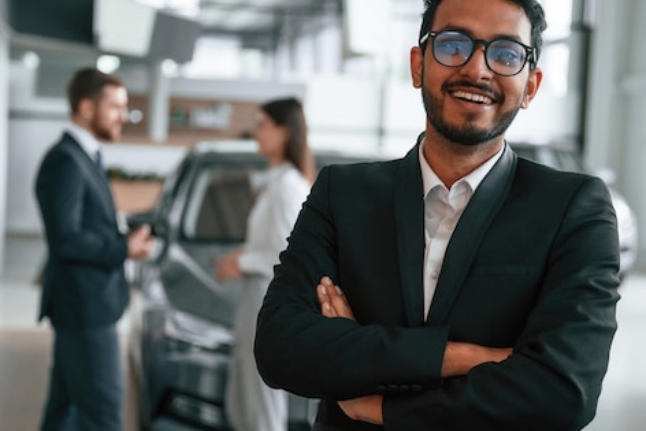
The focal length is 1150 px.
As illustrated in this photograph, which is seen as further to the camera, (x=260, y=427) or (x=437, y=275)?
(x=260, y=427)

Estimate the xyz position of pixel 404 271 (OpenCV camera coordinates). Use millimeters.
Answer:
(124, 86, 1755)

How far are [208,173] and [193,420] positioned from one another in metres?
1.44

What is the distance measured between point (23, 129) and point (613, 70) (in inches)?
377

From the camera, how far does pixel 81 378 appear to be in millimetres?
3968

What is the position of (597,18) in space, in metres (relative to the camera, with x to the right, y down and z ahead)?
(4.55, -3.27, 19.05)

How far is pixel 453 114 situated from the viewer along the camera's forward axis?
177 centimetres

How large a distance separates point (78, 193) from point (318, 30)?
51.4 ft

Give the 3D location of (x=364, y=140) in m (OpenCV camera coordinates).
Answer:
(0.70, -1.26, 19.22)

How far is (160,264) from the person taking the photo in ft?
17.4

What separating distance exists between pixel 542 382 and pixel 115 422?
2.56m

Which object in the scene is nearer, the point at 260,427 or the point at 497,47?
the point at 497,47

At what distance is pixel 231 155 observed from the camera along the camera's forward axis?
5724mm

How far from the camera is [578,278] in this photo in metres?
1.73

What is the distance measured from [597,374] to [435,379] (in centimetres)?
25

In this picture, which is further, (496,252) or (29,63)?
(29,63)

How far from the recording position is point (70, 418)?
4.34 metres

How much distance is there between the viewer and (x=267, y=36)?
19.0m

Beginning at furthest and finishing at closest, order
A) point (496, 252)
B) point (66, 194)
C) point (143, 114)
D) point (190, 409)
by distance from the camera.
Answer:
1. point (143, 114)
2. point (190, 409)
3. point (66, 194)
4. point (496, 252)

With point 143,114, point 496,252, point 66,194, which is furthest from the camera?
point 143,114

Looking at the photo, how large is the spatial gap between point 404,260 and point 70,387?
255cm

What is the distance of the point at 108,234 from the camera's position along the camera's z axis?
4.06 metres

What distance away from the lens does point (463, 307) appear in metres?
1.73
